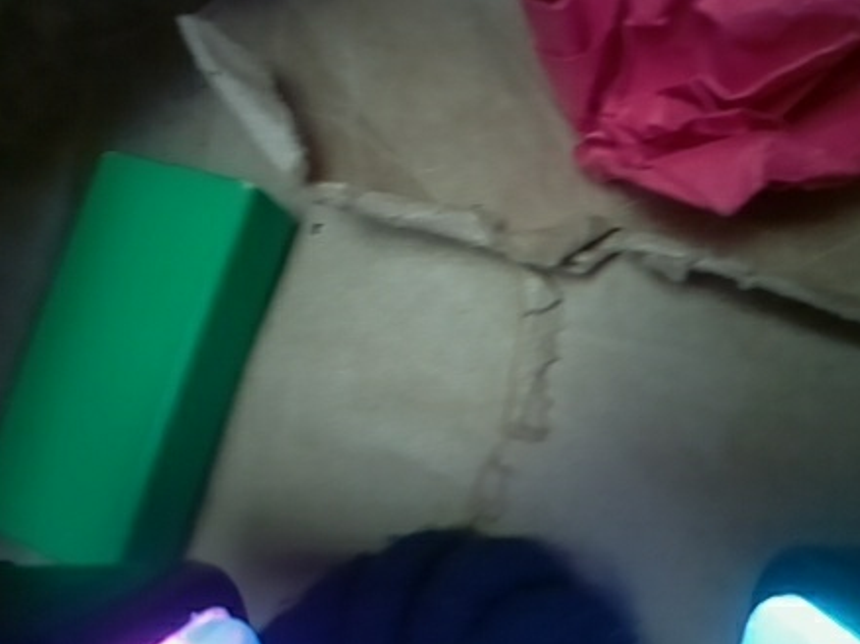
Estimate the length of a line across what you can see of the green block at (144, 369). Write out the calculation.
Physical size ≈ 3.2 cm
Edge pixels: (33, 331), (230, 399)
Size in the image = √((230 - 33)² + (399 - 331)²) = 208 px
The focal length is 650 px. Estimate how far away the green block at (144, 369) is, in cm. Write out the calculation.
Depth = focal length × physical size / size in the image = 650 × 3.2 / 208 = 10.0 cm
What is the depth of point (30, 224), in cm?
10.9
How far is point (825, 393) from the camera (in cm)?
9.7
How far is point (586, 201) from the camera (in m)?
0.101
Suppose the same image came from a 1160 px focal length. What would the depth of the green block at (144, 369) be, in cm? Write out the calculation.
Depth = focal length × physical size / size in the image = 1160 × 3.2 / 208 = 17.8 cm
